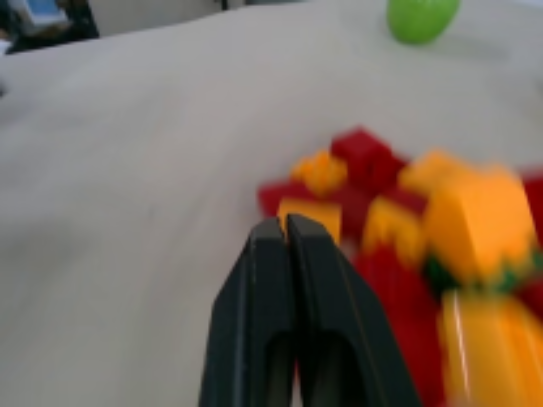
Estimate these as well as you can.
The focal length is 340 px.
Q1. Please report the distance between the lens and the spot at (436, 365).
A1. approx. 5.0 inches

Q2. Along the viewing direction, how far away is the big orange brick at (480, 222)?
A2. approx. 5.4 inches

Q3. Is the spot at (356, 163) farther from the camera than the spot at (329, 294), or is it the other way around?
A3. the spot at (356, 163)

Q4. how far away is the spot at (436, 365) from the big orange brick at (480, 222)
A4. approx. 2.3 inches

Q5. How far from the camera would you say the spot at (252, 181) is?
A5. approx. 9.2 inches

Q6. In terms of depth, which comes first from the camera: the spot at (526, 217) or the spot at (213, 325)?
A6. the spot at (213, 325)

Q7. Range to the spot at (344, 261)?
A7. approx. 2.8 inches

